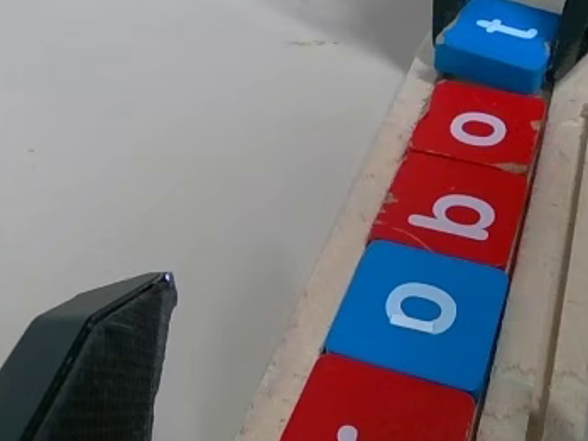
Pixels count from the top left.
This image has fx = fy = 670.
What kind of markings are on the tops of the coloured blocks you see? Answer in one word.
Letters
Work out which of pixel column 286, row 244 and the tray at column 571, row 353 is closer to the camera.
the tray at column 571, row 353
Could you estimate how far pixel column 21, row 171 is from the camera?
186 mm
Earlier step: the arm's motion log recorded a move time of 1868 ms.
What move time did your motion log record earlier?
The recorded move time was 1868 ms.
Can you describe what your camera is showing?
Red and blue blocks marked with white characters sit in a row in a pale wooden holder on a light surface, with dark gripper parts at the edges of the view.
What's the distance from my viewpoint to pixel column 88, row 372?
73 mm
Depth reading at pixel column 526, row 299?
140 mm
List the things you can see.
Red and blue blocks, a pale wooden holder, a light surface and dark gripper parts.
